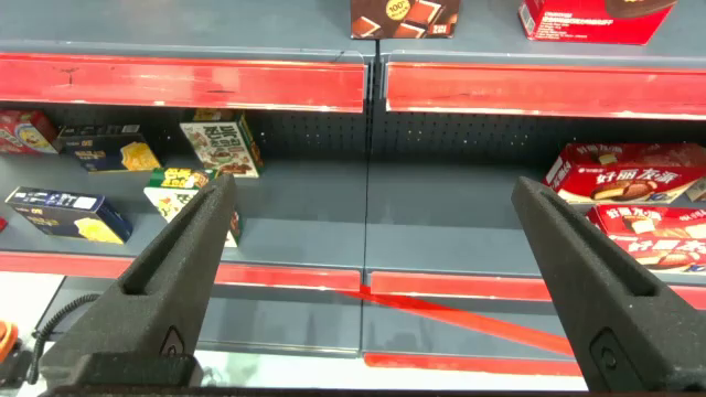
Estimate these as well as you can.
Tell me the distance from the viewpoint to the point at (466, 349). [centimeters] 96.7cm.
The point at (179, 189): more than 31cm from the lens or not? Yes.
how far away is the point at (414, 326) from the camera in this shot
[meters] 0.995m.
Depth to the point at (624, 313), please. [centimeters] 7.4cm.
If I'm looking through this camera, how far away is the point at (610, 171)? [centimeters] 66.1cm.
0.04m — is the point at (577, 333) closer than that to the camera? No.
